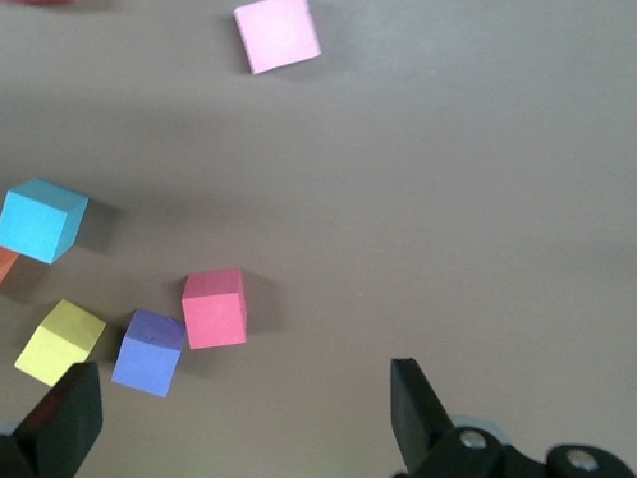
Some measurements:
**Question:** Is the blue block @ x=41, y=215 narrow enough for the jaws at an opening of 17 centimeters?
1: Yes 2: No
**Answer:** 1: Yes

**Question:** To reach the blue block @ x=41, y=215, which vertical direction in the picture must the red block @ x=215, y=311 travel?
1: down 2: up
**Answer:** 2: up

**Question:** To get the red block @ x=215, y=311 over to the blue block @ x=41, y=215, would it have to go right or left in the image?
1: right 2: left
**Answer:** 2: left

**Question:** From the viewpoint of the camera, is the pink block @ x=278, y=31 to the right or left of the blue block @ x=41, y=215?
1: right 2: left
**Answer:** 1: right

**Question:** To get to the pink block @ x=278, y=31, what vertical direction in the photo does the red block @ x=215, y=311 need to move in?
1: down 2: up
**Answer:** 2: up

